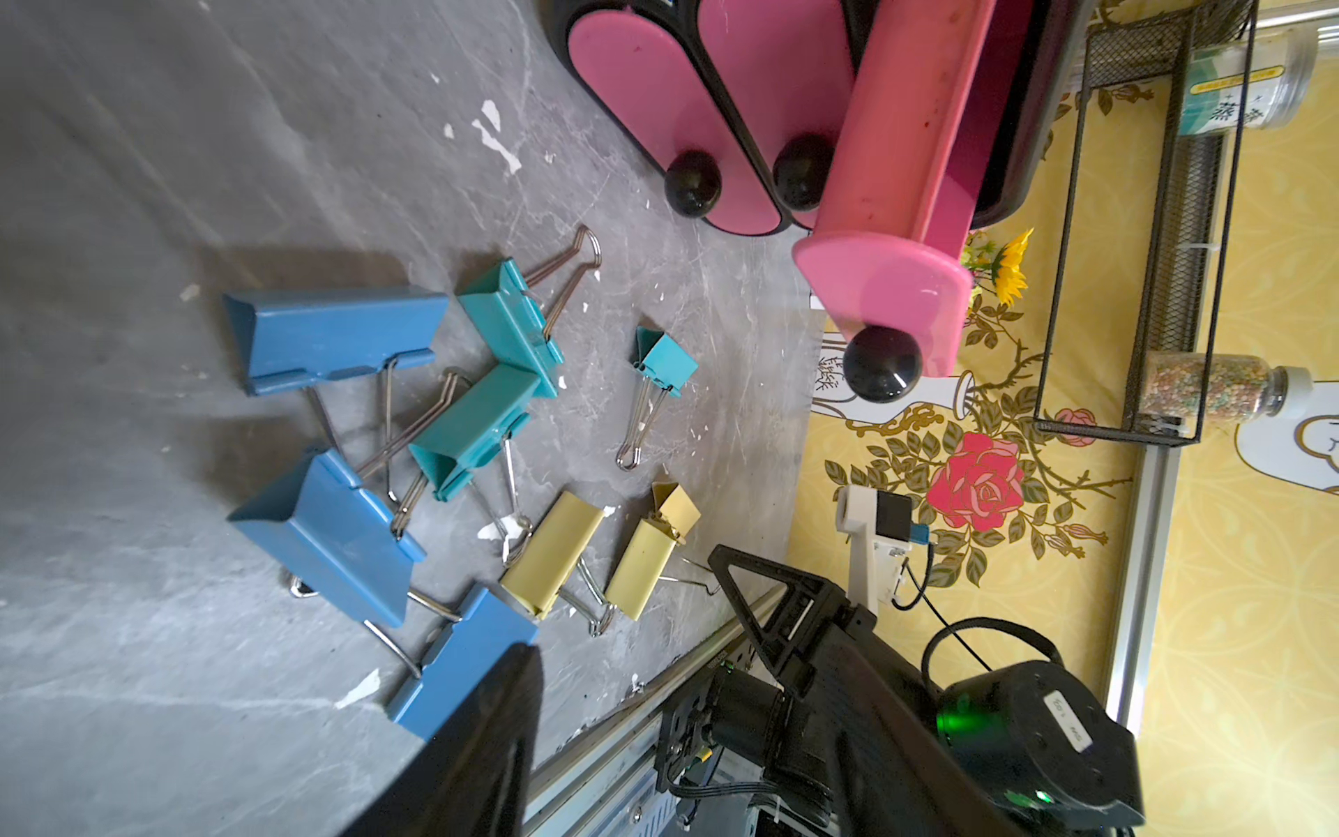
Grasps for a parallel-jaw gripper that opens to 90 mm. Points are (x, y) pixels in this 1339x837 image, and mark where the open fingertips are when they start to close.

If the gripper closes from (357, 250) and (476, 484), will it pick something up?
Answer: Yes

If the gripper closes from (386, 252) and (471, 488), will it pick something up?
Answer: Yes

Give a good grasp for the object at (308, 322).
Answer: [[349, 252], [466, 492]]

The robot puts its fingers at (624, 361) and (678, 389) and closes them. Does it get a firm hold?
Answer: Yes

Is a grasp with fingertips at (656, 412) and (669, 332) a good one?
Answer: Yes

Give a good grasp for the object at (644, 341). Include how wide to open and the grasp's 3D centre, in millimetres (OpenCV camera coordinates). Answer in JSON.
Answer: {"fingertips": [[646, 402], [667, 330]], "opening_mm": 47, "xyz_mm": [-10, -24, 295]}

